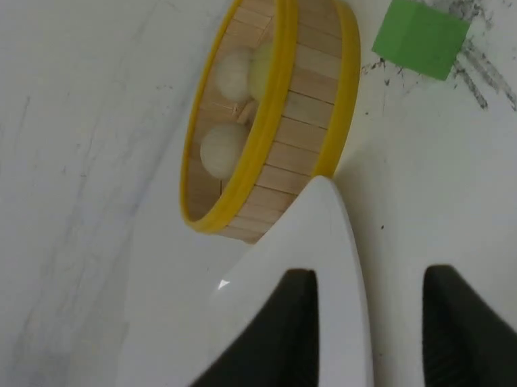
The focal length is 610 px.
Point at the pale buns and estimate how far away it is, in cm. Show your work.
Pixel: (222, 148)
Opposite edges: (211, 175), (231, 121)
Apparent size = √((231 − 211)² + (175 − 121)²) = 58 px
Real size ≈ 5.1 cm
Depth = focal length × real size ÷ apparent size = 610 × 5.1 ÷ 58 = 53.6 cm
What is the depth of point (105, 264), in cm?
122.6
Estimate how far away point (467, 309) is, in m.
0.096
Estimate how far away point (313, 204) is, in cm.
41.1
